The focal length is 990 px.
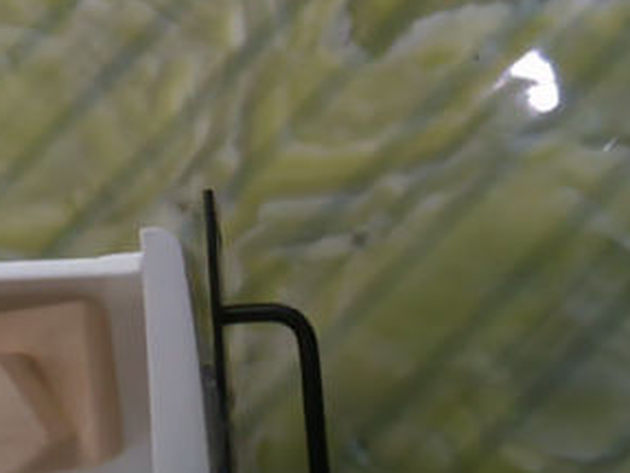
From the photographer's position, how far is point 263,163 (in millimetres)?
450

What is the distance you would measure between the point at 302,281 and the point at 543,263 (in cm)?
10.5

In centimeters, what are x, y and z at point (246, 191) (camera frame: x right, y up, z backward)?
(-3.1, 2.0, -44.9)

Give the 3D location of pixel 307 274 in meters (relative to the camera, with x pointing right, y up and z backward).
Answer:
(-0.003, -0.017, -0.445)

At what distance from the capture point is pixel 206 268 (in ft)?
1.457

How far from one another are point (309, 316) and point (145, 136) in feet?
0.366

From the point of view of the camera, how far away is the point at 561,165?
1.482 ft

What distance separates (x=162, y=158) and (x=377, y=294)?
11.5 centimetres

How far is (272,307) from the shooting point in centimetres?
44.1

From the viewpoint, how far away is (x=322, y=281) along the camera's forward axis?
0.445m

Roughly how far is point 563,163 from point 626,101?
0.126ft

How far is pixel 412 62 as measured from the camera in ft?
1.497

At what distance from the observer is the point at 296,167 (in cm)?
45.0

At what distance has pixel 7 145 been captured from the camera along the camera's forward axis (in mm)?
450

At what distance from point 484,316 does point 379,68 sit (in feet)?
0.394

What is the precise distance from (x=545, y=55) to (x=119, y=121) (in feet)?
0.637

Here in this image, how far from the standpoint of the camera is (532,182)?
0.451 meters

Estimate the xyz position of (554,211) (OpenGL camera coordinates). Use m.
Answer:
(0.104, 0.011, -0.449)
